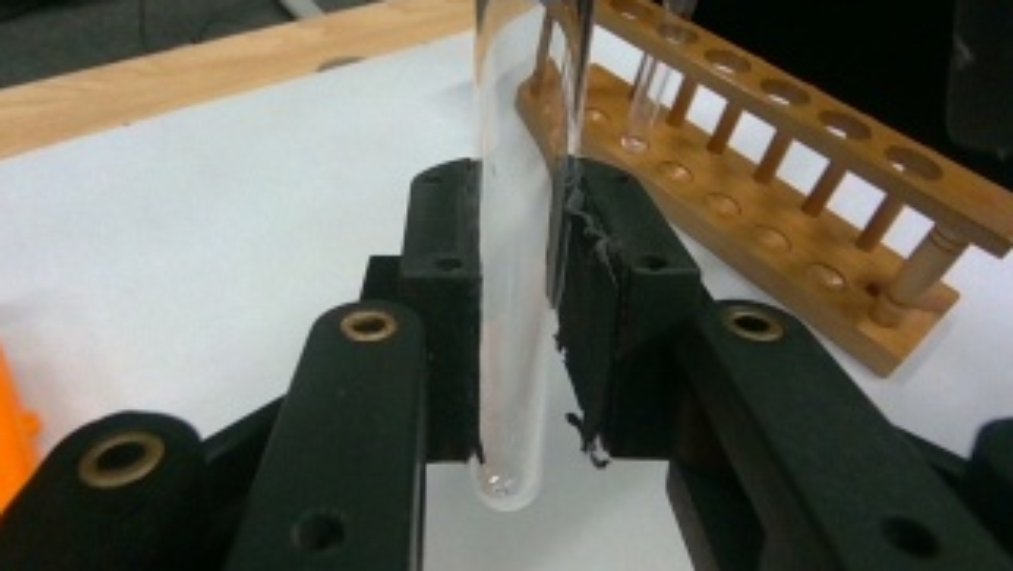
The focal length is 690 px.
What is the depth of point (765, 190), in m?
0.37
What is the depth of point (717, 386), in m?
0.07
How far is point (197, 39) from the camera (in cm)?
162.1
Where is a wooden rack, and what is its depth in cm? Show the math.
Pixel: (869, 294)
Opposite edges: (732, 263), (822, 93)
Apparent size = √((822 - 732)² + (263 - 93)²) = 192 px
Real size ≈ 8.9 cm
Depth = focal length × real size / apparent size = 690 × 8.9 / 192 = 32.0 cm
